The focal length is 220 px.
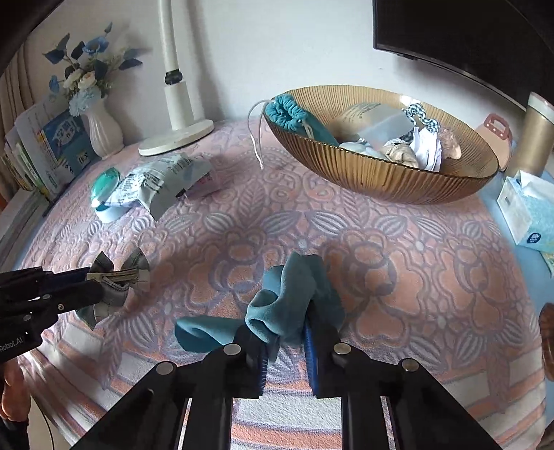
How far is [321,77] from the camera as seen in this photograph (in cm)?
36.6

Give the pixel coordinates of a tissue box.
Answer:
(536,221)

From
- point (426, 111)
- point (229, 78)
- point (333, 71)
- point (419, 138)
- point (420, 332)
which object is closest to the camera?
point (420, 332)

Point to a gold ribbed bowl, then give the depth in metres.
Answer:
[385, 181], 0.133 metres

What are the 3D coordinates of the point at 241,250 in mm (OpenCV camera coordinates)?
(-28, 20, 174)

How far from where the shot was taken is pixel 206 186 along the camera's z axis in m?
0.223

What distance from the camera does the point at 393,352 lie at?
0.104 metres

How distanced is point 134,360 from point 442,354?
0.693 ft

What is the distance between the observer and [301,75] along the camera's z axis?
36.9 centimetres

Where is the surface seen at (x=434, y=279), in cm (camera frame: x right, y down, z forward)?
(11.9, 3.8, 13.3)

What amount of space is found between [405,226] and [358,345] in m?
0.113

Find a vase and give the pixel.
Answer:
(100, 131)

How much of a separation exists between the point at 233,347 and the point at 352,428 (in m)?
0.047

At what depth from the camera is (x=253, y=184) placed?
234 millimetres

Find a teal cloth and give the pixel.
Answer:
(291, 296)

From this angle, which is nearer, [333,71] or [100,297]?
[100,297]

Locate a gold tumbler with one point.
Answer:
(536,135)

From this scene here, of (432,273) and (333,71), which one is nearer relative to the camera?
(432,273)

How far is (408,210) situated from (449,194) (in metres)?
0.062

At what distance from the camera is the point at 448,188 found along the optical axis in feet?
0.382

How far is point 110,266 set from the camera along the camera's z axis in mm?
141

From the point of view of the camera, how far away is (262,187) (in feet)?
0.751
